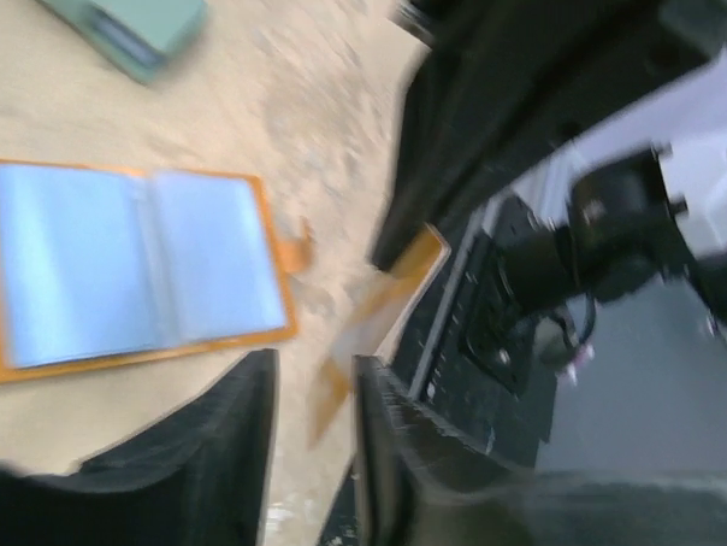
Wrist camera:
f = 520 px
the camera and the spot at [199, 440] more than 20 cm apart?
No
Which has the larger distance to the camera, the spot at [346, 264] or the spot at [684, 448]?
The spot at [684, 448], it's more distant.
I want to know how far the spot at [242, 182] is from the camera.
Approximately 31.0 cm.
